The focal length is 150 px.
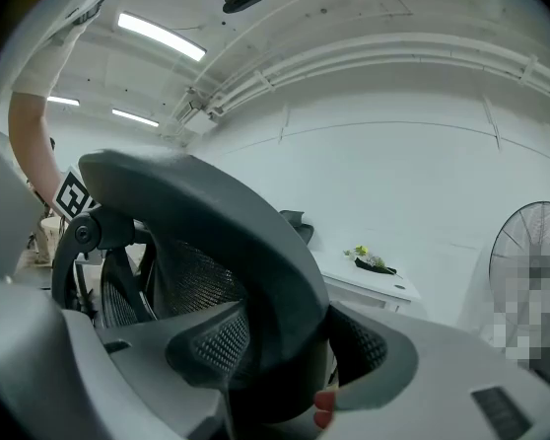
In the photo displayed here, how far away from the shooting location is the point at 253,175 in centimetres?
229.3

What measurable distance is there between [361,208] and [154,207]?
4.962ft

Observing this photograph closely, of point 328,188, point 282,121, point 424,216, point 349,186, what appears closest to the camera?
point 424,216

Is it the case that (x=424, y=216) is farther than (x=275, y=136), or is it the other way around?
(x=275, y=136)

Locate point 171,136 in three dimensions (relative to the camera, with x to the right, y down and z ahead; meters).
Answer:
(-3.485, -2.787, 4.150)

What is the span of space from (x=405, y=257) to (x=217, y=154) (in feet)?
12.40

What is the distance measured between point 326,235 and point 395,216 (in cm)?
68.5

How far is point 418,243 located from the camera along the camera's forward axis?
3.076ft

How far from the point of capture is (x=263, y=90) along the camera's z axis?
186.3 cm

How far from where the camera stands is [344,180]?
4.695 ft

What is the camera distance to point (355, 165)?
1.37 meters

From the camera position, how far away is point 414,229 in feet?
3.19

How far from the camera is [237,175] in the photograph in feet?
8.46

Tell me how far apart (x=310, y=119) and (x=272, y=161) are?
0.79 m

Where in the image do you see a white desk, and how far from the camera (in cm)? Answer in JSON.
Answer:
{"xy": [370, 275], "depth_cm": 87.5}

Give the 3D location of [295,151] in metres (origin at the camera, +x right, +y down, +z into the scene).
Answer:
(0.257, -0.906, 1.869)

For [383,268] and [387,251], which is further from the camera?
[387,251]

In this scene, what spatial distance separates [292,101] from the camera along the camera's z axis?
206.3 cm
